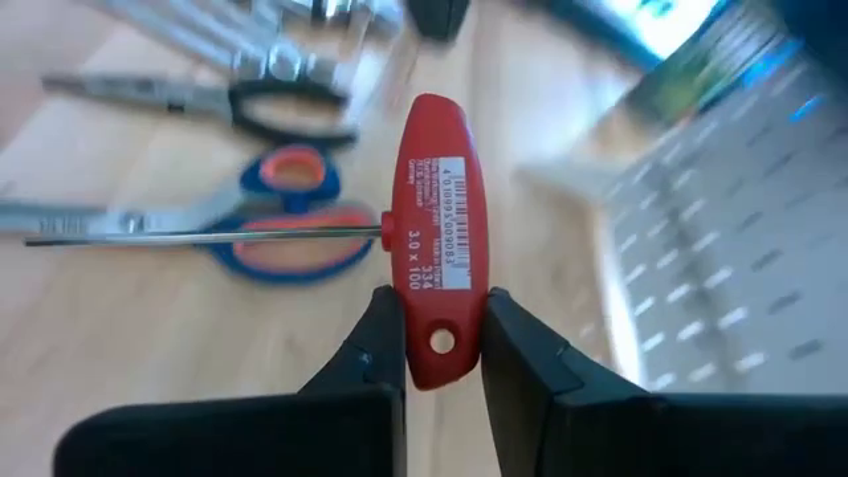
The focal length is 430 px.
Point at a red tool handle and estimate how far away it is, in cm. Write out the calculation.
Position in the image: (433, 223)
Edges: (426, 94), (444, 384)
Span in the image = sqrt((444 - 426)^2 + (384 - 94)^2) = 291 px
Real span: about 7.5 cm
Distance = focal length * real span / span in the image = 430 * 7.5 / 291 = 11.1 cm
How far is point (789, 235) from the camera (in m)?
0.226
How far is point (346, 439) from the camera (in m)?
0.037
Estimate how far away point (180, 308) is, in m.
0.188
